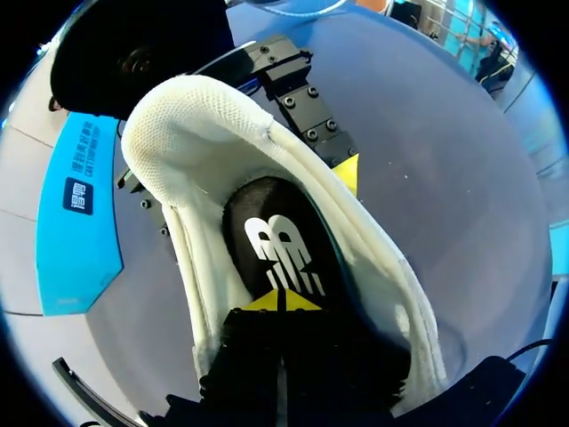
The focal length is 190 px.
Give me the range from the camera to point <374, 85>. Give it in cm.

14.8

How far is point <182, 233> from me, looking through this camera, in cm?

6.7

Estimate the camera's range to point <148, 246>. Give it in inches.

6.9

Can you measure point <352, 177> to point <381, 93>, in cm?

14.1

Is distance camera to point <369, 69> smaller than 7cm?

no

